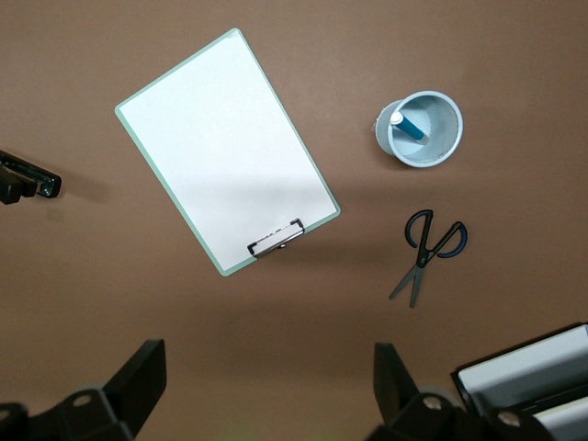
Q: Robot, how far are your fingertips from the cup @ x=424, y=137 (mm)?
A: roughly 439 mm
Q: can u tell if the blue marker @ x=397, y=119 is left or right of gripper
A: That's right.
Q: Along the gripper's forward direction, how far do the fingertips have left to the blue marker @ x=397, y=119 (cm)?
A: Looks like 26.1 cm.
